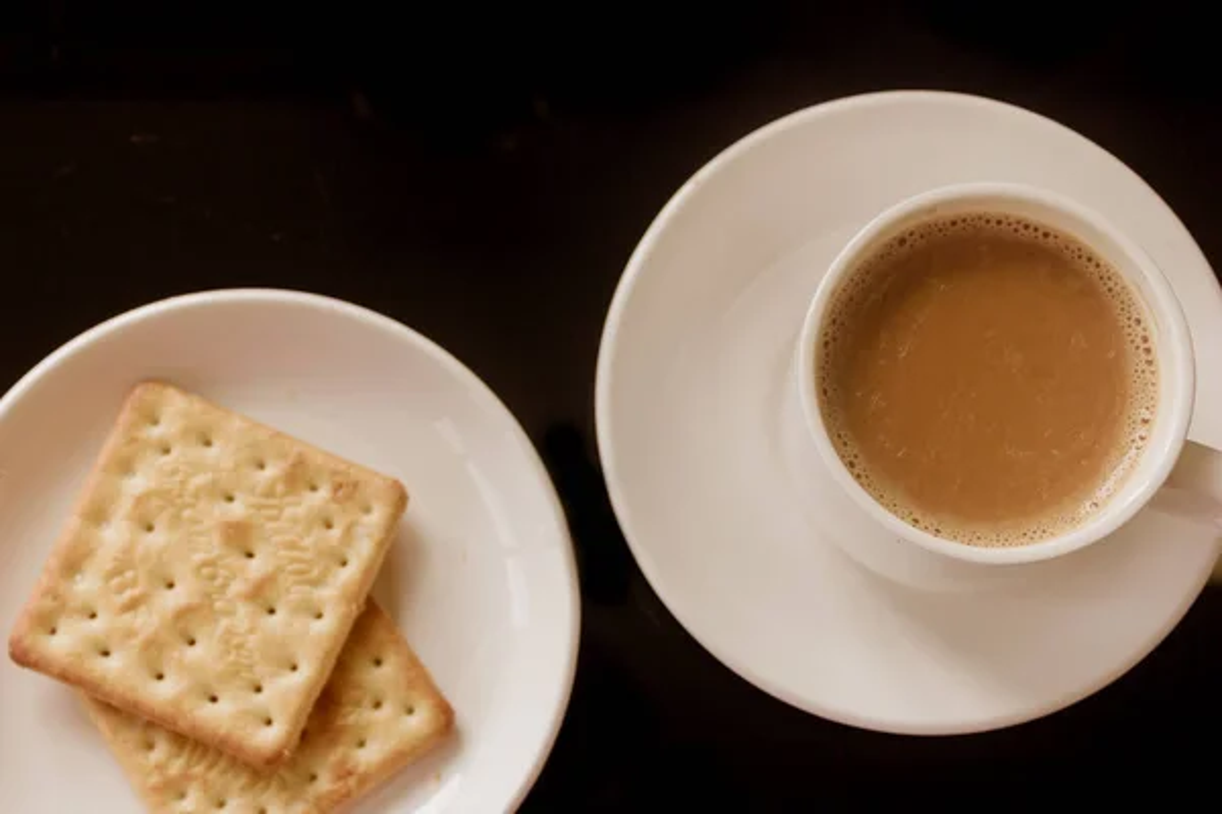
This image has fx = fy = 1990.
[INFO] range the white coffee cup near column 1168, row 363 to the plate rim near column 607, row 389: 117 millimetres
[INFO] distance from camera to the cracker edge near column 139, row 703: 445 millimetres
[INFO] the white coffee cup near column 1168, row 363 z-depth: 414 millimetres
